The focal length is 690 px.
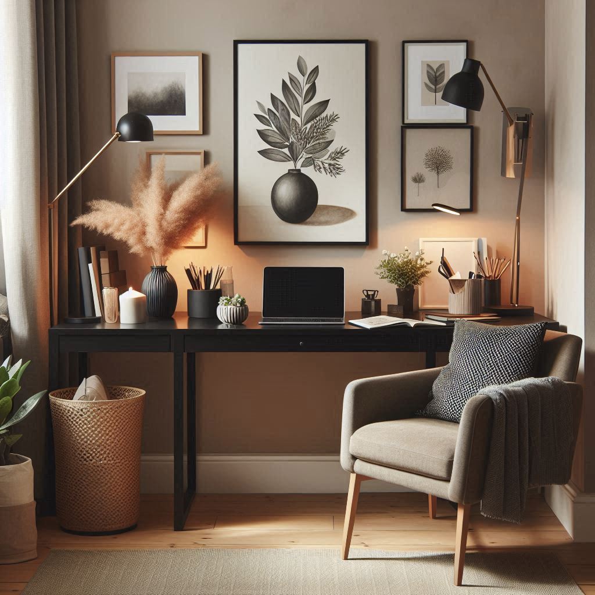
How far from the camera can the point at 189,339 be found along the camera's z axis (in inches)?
102

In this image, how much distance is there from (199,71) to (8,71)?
2.60 feet

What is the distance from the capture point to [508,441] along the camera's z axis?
2.14 metres

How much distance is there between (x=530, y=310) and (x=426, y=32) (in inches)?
51.0

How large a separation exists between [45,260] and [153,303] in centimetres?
46

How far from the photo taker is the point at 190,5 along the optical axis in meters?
3.04

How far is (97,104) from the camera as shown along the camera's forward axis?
305cm

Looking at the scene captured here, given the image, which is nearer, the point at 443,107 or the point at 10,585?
the point at 10,585

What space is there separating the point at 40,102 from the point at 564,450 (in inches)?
92.6

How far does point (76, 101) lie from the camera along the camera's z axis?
2.97 metres

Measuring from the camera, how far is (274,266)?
2887 mm

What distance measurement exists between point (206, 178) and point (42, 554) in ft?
5.28

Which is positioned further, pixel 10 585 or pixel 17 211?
pixel 17 211

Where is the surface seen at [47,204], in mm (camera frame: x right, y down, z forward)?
(-1002, -373, 2748)

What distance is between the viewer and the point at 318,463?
10.2 feet

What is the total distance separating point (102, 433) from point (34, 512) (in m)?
0.35

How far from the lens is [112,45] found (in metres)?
3.04

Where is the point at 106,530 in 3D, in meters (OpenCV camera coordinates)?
(-0.72, 0.88, 2.60)

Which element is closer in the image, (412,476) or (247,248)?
(412,476)

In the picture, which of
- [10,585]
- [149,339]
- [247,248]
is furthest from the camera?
[247,248]

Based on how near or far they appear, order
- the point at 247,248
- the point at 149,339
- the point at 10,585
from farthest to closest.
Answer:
the point at 247,248, the point at 149,339, the point at 10,585

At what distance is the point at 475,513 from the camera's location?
283 cm

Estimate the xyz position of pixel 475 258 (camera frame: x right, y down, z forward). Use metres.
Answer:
(0.79, -0.17, 3.07)
